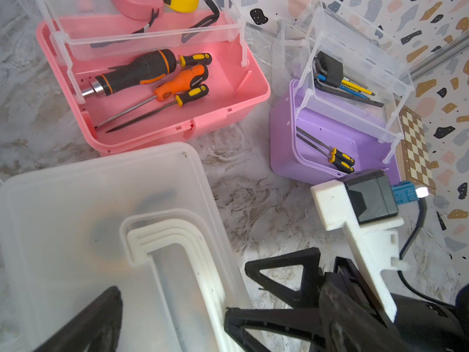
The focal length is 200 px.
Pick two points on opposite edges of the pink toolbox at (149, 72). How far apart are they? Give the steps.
True size ≈ 26.5 cm
Edge pixels: (61, 88), (251, 54)
Size in the image = √((251 − 61)² + (88 − 54)²) = 193 px
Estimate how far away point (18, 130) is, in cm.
23.4
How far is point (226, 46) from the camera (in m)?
0.345
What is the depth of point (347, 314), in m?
0.073
